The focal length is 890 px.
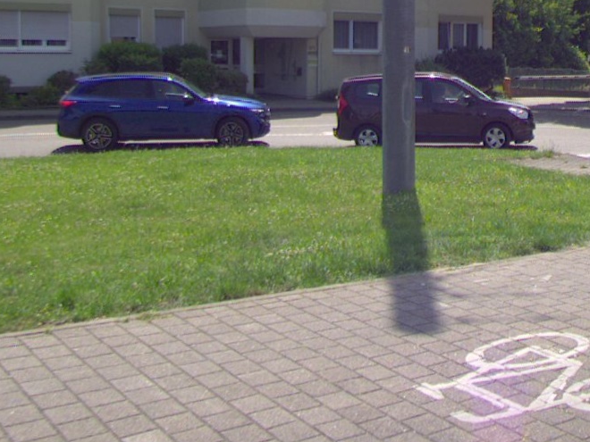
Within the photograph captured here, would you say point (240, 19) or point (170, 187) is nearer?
point (170, 187)

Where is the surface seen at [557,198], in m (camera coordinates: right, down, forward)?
(2.84, -0.21, 9.39)

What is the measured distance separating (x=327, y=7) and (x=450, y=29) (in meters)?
5.62

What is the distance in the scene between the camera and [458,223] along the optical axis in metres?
7.75

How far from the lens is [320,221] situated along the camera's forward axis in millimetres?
8610

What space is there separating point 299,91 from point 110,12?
7.57m

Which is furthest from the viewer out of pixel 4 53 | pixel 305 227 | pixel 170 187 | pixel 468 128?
pixel 4 53

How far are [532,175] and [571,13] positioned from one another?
212 feet

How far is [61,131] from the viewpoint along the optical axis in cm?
2022

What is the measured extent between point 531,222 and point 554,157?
8.54 metres

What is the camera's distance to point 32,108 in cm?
2970

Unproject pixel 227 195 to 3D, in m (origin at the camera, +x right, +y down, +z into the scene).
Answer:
(-0.74, -0.28, 10.37)

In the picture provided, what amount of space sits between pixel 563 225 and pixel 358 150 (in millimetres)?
9310

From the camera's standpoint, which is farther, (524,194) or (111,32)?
(111,32)

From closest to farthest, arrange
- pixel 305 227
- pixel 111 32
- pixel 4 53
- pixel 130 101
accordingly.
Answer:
pixel 305 227
pixel 130 101
pixel 4 53
pixel 111 32

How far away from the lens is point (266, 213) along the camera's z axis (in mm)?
9098

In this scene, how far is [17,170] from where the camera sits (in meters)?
14.3

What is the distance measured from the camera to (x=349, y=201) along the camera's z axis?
32.5 ft

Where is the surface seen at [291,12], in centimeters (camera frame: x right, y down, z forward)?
(-12, -730, 3207)

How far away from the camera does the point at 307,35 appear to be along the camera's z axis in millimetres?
32951

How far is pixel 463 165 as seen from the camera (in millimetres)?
13213

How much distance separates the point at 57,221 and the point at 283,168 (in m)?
4.68

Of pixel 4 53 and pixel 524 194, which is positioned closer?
pixel 524 194
